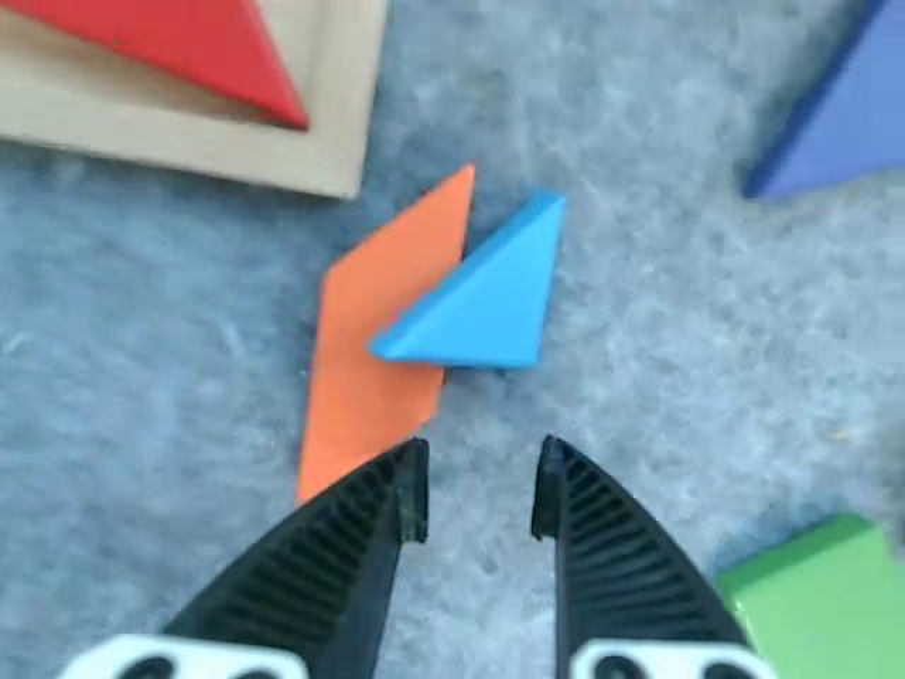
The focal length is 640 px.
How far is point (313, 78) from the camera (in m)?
0.118
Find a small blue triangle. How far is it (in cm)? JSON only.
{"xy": [481, 297], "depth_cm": 11.5}
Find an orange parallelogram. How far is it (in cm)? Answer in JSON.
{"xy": [348, 389], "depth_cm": 12.5}
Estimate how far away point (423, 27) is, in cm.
12.1
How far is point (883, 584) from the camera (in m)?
0.135
